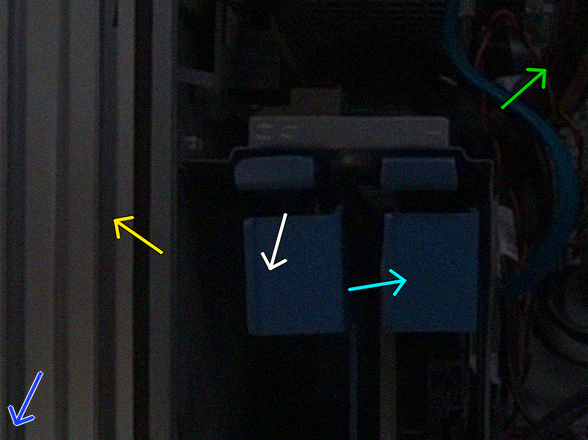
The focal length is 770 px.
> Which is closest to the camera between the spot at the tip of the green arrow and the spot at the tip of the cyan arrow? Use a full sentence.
When the spot at the tip of the green arrow and the spot at the tip of the cyan arrow are compared by distance to the camera, the closer is the spot at the tip of the cyan arrow.
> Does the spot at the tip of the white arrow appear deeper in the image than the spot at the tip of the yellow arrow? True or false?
False.
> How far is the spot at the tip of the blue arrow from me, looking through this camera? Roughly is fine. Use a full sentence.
The spot at the tip of the blue arrow lies at roughly 34 centimeters from the camera.
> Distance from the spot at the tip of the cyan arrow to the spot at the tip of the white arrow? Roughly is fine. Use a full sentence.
A string stretched from the spot at the tip of the white arrow to the spot at the tip of the cyan arrow would measure 3 centimeters.
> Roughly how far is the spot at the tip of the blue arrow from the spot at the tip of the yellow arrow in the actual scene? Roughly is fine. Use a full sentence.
The straight-line distance between the spot at the tip of the blue arrow and the spot at the tip of the yellow arrow is 10 centimeters.
